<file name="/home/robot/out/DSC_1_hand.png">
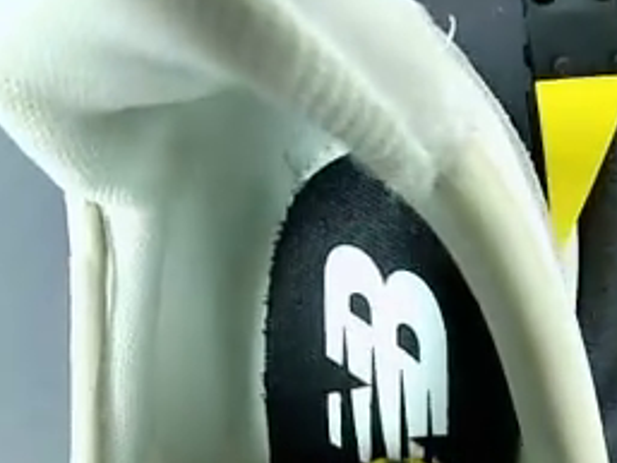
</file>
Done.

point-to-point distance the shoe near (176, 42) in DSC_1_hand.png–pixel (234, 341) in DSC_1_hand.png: 0.073 m
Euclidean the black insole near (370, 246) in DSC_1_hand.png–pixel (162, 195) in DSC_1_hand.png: 0.048 m
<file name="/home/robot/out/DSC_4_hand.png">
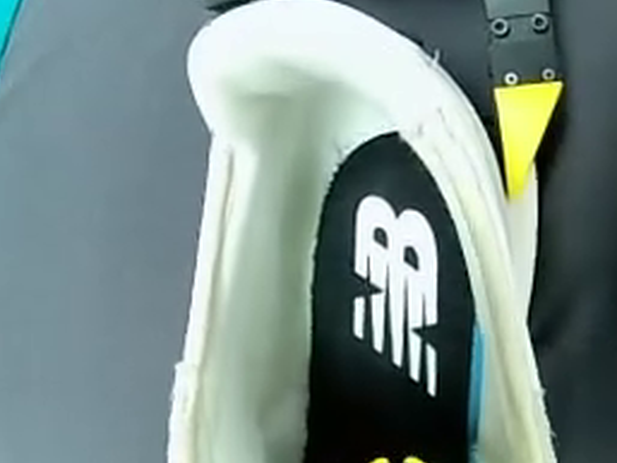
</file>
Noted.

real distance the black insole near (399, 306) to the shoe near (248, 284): 0.047 m
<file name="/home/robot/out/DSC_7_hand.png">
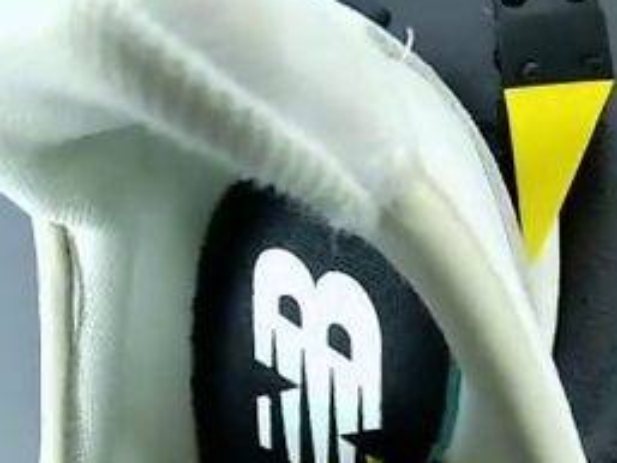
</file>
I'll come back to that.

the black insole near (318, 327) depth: 0.114 m
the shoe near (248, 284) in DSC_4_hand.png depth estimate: 0.136 m
